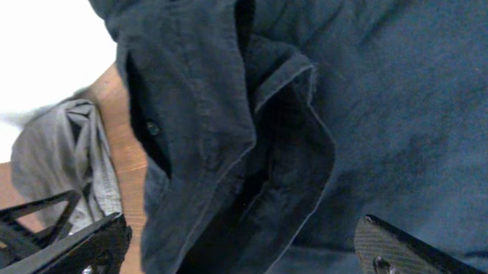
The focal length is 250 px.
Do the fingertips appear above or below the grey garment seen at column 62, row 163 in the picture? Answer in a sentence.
The fingertips appear below the grey garment seen at column 62, row 163 in the picture.
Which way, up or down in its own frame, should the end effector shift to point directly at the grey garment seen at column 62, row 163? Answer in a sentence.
You'd move down.
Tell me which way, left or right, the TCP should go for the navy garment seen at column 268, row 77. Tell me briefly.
Right, judging by the image.
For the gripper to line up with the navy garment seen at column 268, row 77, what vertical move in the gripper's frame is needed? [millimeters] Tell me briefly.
Approximately 45 millimeters up.
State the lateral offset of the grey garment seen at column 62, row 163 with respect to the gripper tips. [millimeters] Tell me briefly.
Estimate: 276 millimeters to the left.
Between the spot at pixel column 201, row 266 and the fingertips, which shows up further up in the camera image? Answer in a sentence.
The fingertips are further up in the camera image.
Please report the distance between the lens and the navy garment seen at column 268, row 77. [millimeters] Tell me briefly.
Roughly 133 millimeters from the viewpoint.
